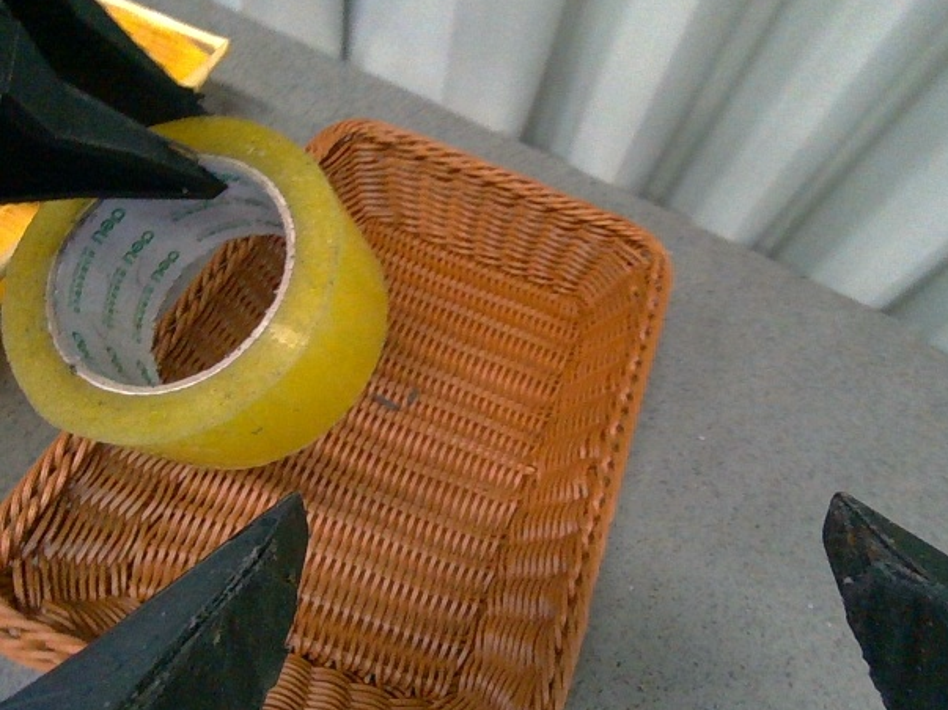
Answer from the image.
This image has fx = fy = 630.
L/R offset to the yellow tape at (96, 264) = Left by 14 cm
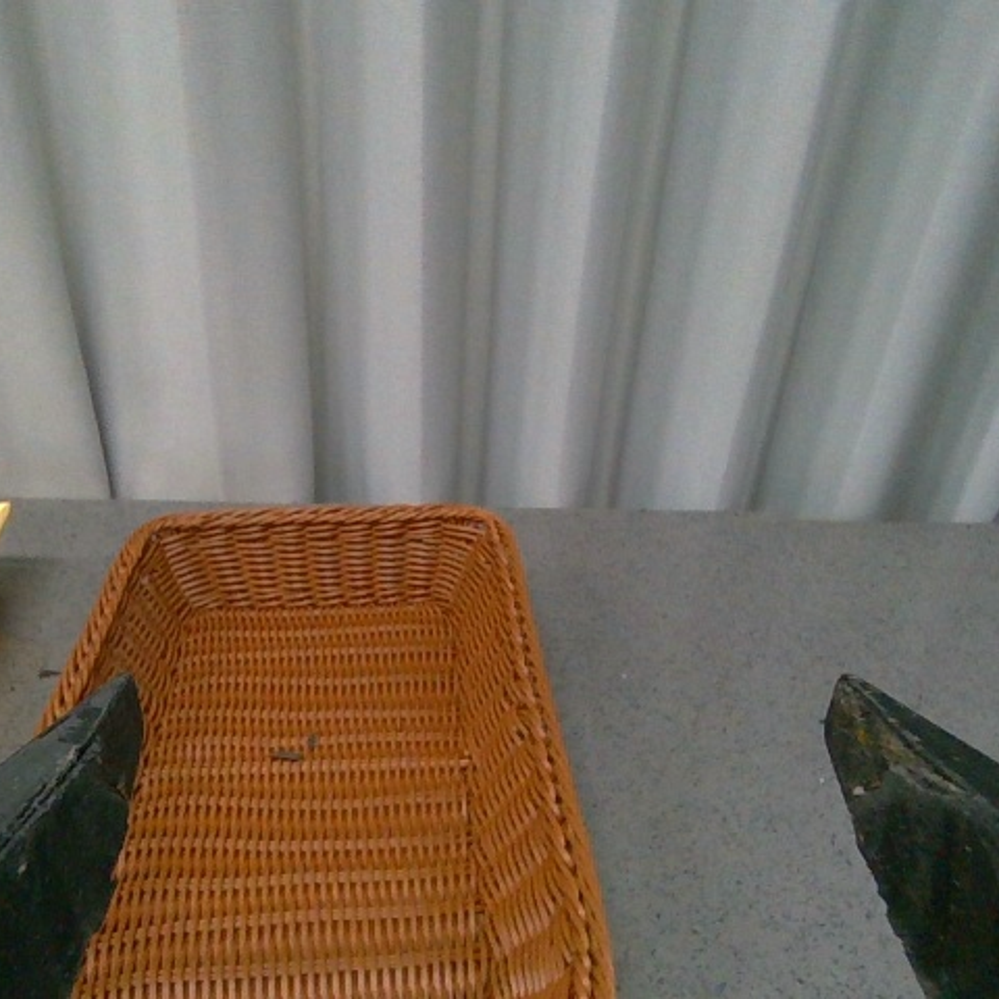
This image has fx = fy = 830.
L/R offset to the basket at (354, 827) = Left by 3 cm
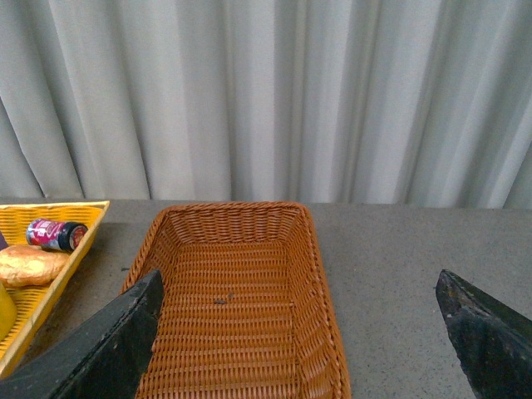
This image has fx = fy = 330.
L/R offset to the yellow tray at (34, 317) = Left by 28 cm
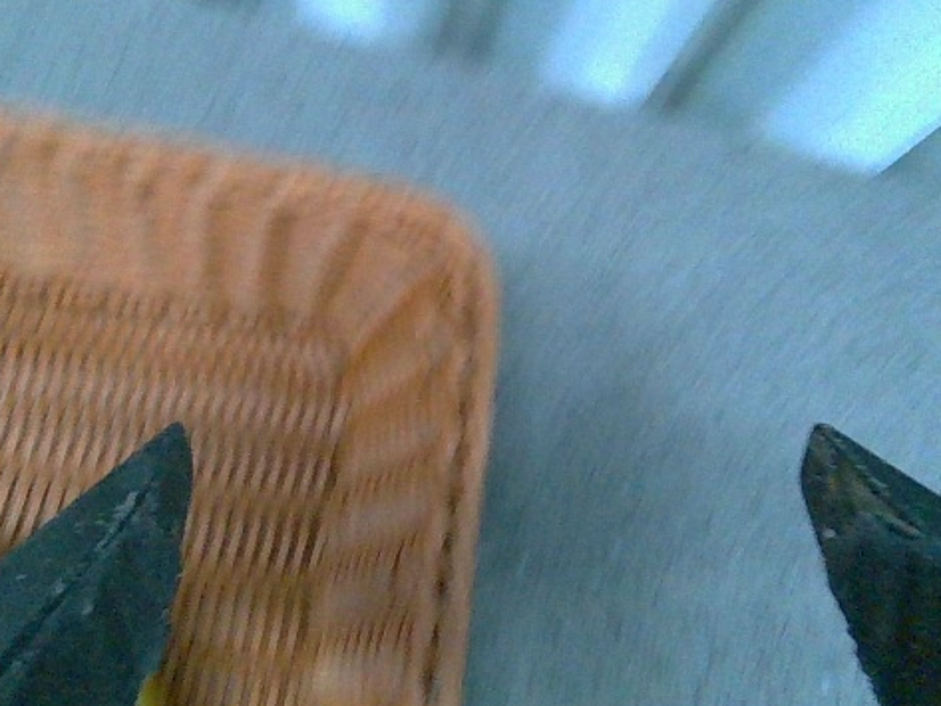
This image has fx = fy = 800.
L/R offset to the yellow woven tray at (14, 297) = Left by 15 cm
